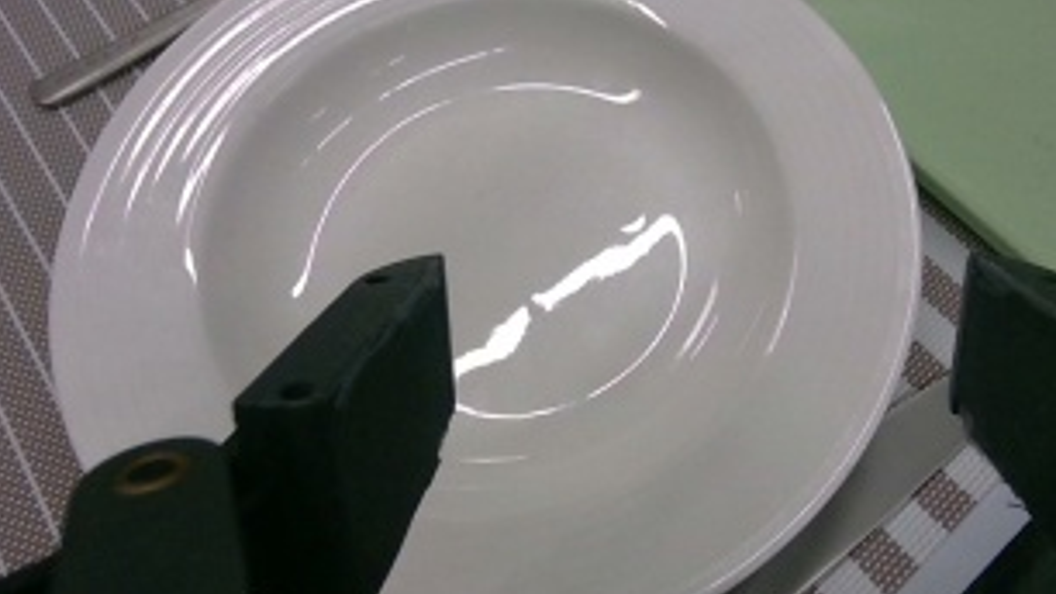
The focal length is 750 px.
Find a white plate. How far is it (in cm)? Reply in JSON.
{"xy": [526, 91], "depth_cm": 23.7}
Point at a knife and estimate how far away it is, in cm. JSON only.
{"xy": [919, 443], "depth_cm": 19.7}
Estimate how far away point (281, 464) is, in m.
0.07
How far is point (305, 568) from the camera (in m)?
0.07
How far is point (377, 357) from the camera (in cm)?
7.6
